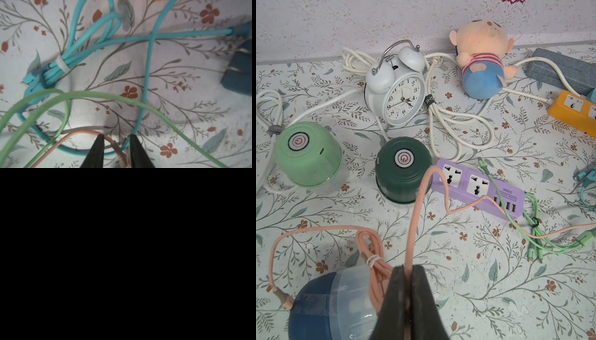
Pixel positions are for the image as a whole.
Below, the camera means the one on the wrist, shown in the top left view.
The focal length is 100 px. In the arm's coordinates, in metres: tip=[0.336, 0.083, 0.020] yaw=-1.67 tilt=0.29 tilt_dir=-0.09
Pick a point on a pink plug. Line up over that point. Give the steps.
Pink plug: at (121, 155)
Going straight down, the gripper lands at: (117, 133)
Gap right in the image ≈ 0.003 m
Gap up in the image ≈ -0.013 m
Image right, in the arm's axes = (cos(yaw), sin(yaw)) = (cos(-1.67), sin(-1.67)) = (-0.099, -0.995)
Image up, in the arm's axes = (-sin(yaw), cos(yaw)) = (0.995, -0.099)
Move = gap right × image right + gap up × image up = 0.003 × (-0.099, -0.995) + (-0.013) × (0.995, -0.099) = (-0.013, -0.002) m
Goal = tip + move = (0.336, 0.083) + (-0.013, -0.002) = (0.323, 0.081) m
Distance to move = √((-0.013)² + (-0.002)²) = 0.013 m
Lined up to begin with (within 0.02 m)? 0.013 < 0.02, so yes
